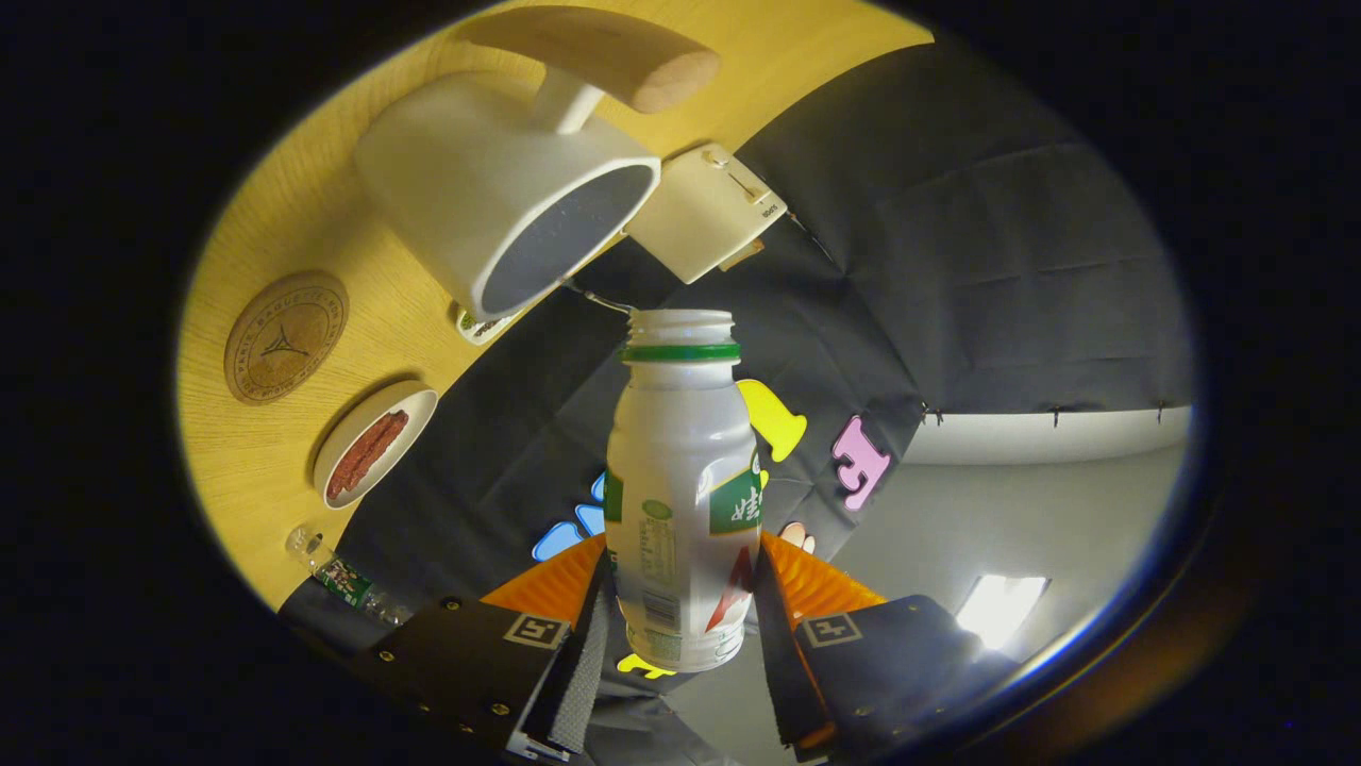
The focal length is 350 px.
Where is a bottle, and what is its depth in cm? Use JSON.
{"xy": [683, 477], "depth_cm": 9.3}
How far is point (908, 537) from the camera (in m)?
1.500
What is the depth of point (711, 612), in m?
0.103
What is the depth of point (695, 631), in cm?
10.3
